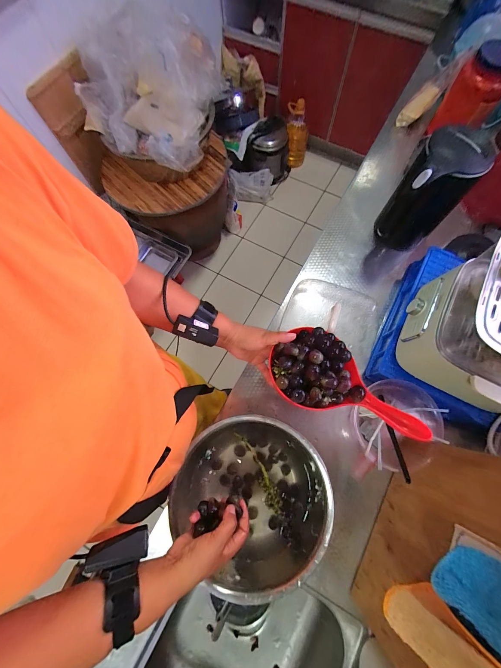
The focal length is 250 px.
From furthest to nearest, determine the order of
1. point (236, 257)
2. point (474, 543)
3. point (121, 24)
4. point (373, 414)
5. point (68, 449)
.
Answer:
point (236, 257) → point (121, 24) → point (373, 414) → point (474, 543) → point (68, 449)

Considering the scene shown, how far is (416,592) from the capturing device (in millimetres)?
340

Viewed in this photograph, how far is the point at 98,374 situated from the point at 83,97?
4.024 feet

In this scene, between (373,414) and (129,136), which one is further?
(129,136)

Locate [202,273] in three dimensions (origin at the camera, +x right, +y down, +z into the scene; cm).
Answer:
(-30.5, -38.2, 163.2)

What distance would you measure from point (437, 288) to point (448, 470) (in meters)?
0.330

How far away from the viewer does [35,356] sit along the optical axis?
0.572 feet

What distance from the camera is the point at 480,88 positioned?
2.049ft

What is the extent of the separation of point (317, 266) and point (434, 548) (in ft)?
2.039

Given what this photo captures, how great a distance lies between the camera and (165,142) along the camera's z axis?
0.953 metres

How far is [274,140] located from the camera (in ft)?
5.348

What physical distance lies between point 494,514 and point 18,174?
64.3cm

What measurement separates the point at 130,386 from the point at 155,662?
712mm

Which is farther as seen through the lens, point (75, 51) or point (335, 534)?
point (75, 51)

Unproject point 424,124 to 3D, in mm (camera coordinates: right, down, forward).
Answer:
(542, -646, 794)

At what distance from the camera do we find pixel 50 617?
0.815 ft

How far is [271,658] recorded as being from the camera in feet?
1.831

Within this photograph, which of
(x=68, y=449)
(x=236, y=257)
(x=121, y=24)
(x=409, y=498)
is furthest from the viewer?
(x=236, y=257)

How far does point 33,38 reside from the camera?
0.884 metres

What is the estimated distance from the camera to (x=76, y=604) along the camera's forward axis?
26.5cm

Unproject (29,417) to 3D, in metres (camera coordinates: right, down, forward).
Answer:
(-0.150, 0.058, 0.171)

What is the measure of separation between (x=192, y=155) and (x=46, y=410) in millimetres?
1061

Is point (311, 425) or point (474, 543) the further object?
point (311, 425)
